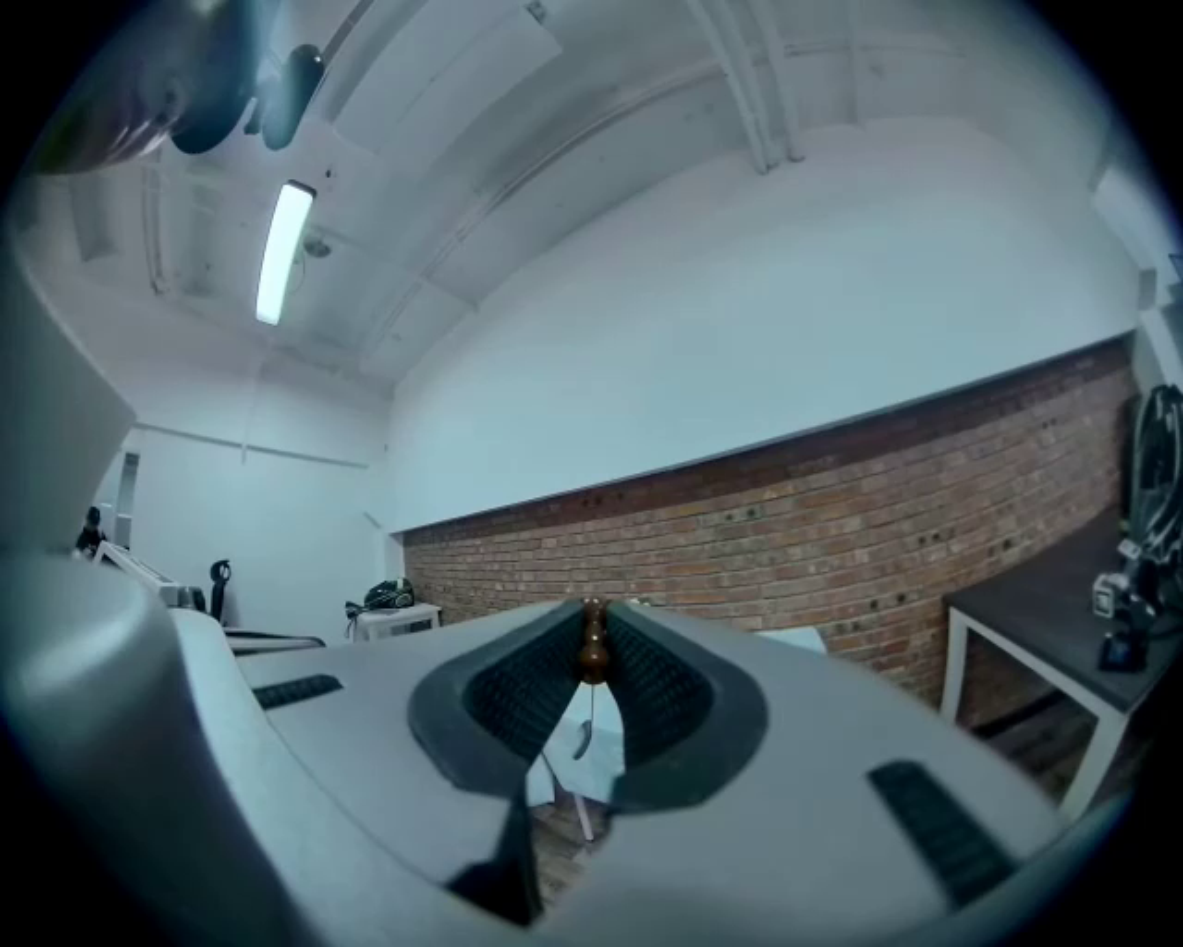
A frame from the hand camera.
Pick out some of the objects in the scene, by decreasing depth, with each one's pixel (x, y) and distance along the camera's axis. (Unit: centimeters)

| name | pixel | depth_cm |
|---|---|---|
| black electronic device | [396, 592] | 190.1 |
| white table | [378, 624] | 157.5 |

